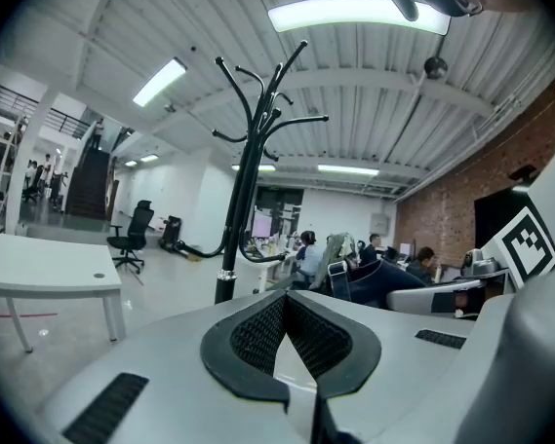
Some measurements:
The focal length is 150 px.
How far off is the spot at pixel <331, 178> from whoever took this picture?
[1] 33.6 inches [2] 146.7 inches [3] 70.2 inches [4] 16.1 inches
[2]
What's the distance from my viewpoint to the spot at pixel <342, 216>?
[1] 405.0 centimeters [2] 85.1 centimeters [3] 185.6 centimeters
[1]
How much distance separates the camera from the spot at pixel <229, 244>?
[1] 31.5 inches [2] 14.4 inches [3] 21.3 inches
[2]
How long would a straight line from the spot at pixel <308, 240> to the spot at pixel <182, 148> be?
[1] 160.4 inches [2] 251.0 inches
[1]
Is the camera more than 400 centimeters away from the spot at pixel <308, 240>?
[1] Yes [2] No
[2]
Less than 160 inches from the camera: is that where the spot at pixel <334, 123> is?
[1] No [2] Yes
[2]
